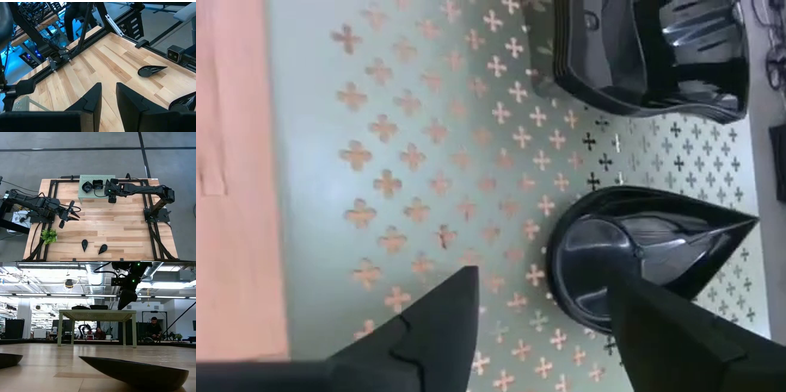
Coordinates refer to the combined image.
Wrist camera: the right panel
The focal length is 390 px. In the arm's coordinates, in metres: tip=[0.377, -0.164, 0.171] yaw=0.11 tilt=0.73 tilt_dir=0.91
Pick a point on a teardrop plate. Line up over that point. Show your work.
Teardrop plate: pixel (638, 258)
Spot straight below the gripper: (507, 282)
Gap right in the picture ≈ 0.047 m
Gap up in the picture ≈ 0.009 m
Picture right, in the arm's axes = (cos(yaw), sin(yaw)) = (cos(0.11), sin(0.11)) = (0.994, 0.110)
Picture up, in the arm's axes = (-sin(yaw), cos(yaw)) = (-0.110, 0.994)
Move = gap right * picture right + gap up * picture up = 0.047 * (0.994, 0.110) + 0.009 * (-0.110, 0.994) = (0.046, 0.014) m
Target = tip + move = (0.377, -0.164) + (0.046, 0.014) = (0.423, -0.150) m
Distance to move = sqrt(0.046^2 + 0.014^2) = 0.048 m
Lined up already (within 0.02 m)? 0.048 >= 0.02, so no
